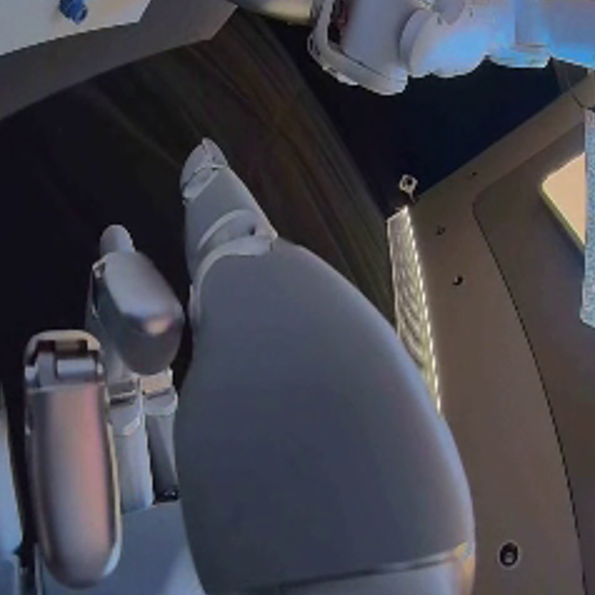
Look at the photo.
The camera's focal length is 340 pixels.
**Does pixel column 471, row 141 sit beyond the 2 m mark from the camera? (yes/no)**
yes

**What's the distance from my viewpoint to pixel column 431, row 236?**
2.41 m

**camera to pixel column 426, row 343 longer than camera to pixel column 448, row 111? (yes/no)**
no

**Tell me the distance from the viewpoint to pixel column 416, row 203.**
2.83 m

**Give me the range from the camera to pixel column 11, row 46.**
0.17 m

